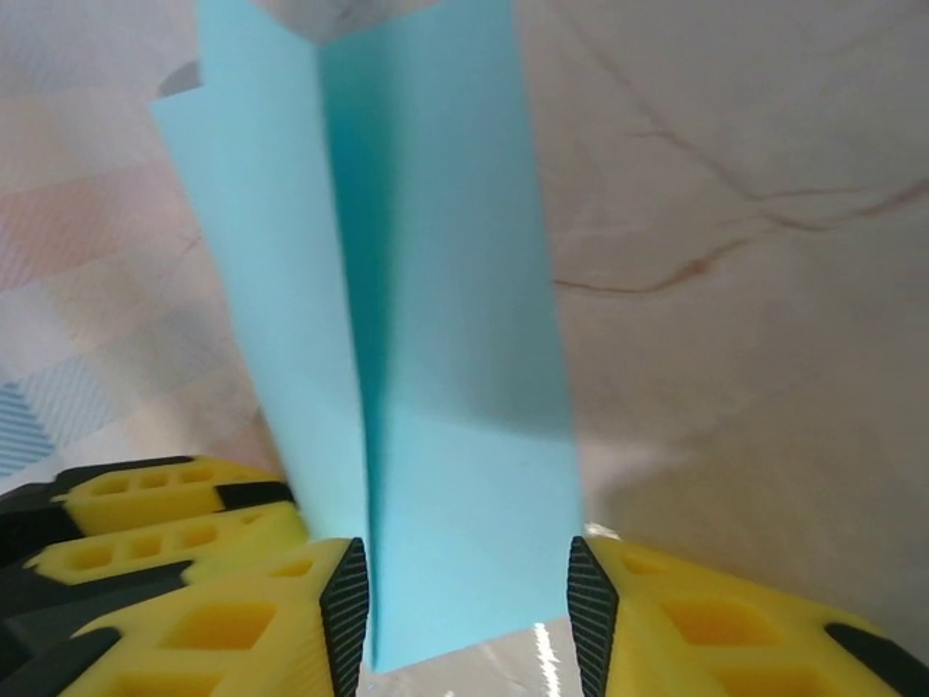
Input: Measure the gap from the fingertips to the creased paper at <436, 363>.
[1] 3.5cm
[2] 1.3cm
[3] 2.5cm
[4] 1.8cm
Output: 1
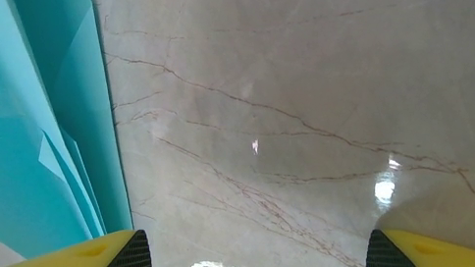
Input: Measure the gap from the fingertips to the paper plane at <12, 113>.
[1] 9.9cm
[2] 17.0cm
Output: 1
